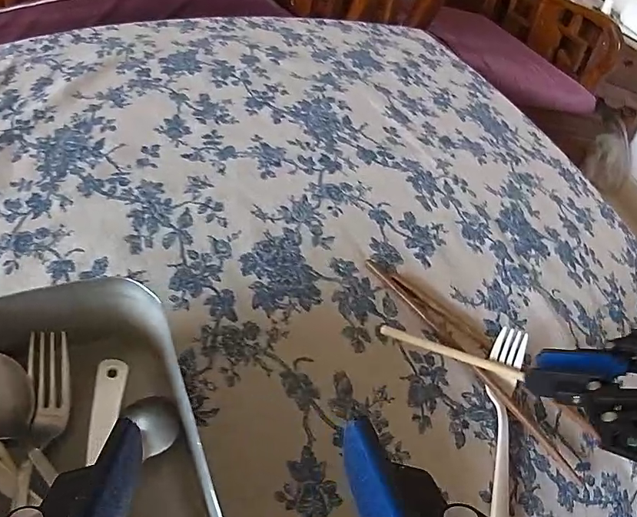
the fork located at (47,378) camera depth ... 20 centimetres
estimated depth of the point at (395,53) ... 62 centimetres
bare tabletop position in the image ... not in this picture
the blue-flowered cloth located at (167,156) distance from viewpoint ... 36 centimetres
the point at (626,358) observed depth ... 24 centimetres
